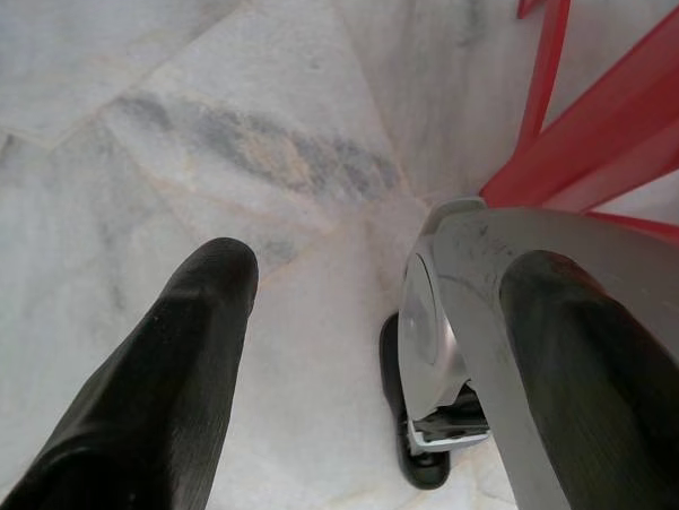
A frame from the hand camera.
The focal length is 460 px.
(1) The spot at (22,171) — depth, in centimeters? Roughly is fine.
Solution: 61
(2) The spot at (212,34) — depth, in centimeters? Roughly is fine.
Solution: 60
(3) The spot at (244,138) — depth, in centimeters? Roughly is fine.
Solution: 59
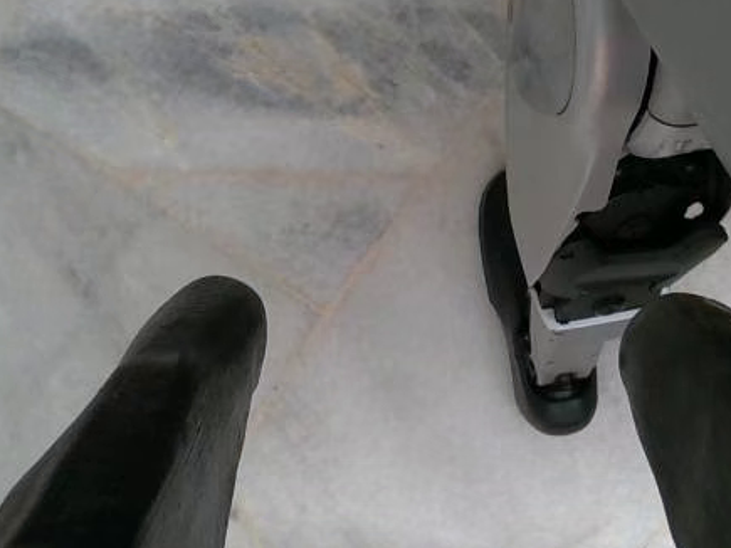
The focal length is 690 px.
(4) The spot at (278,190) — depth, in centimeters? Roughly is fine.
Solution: 53
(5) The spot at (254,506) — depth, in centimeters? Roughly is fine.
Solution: 56
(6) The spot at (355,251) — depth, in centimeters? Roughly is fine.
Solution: 53
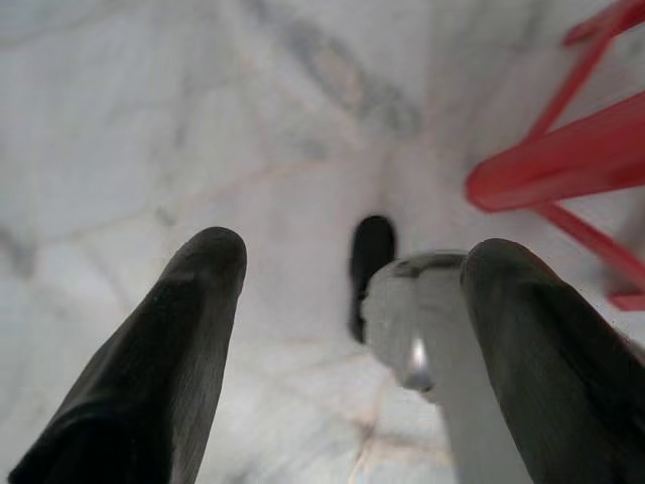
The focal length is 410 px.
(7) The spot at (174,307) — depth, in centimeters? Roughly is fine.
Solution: 7
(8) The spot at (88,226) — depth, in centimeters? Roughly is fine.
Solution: 65
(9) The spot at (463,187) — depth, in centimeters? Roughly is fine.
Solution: 65
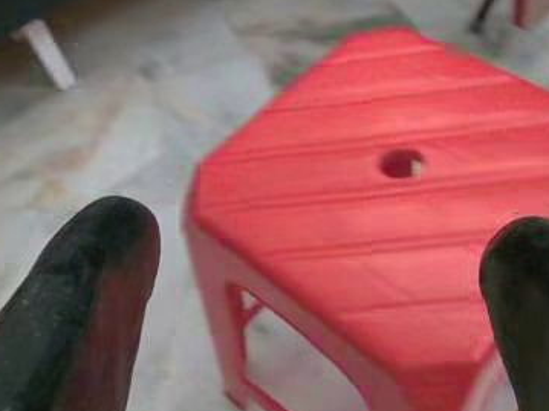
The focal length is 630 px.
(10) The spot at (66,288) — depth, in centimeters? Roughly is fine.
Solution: 7
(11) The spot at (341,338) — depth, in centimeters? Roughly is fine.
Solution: 40
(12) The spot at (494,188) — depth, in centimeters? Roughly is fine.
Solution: 45
